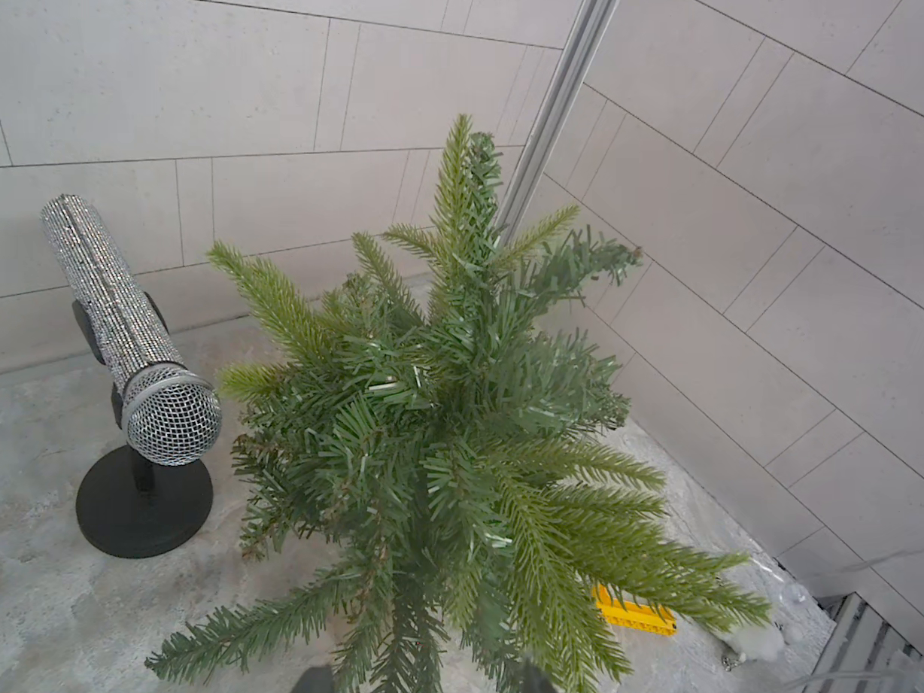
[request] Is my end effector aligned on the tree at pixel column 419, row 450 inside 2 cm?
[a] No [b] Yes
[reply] a
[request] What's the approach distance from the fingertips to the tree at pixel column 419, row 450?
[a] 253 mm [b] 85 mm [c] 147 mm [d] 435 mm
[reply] c
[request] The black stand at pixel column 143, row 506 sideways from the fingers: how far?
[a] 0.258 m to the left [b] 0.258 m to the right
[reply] a
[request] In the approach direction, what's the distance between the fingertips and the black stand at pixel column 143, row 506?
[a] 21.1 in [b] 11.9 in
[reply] b
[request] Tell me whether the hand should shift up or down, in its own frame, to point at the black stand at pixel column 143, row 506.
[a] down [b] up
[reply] a
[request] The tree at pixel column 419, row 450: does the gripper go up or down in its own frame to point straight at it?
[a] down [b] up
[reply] a
